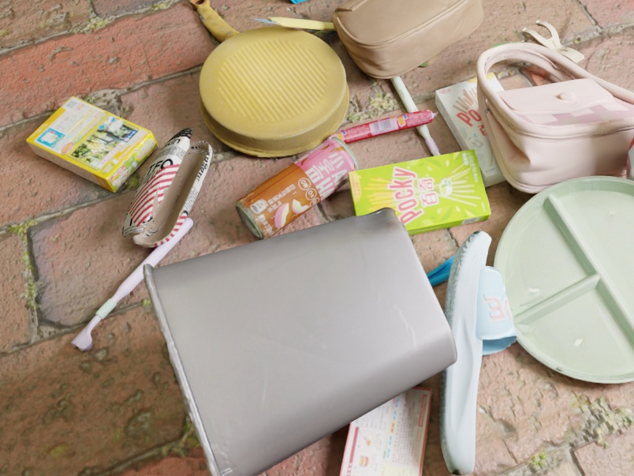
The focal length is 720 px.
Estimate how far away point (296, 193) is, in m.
0.837
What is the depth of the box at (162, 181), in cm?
88.0
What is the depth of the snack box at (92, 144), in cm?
93.3
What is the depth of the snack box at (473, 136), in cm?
93.1
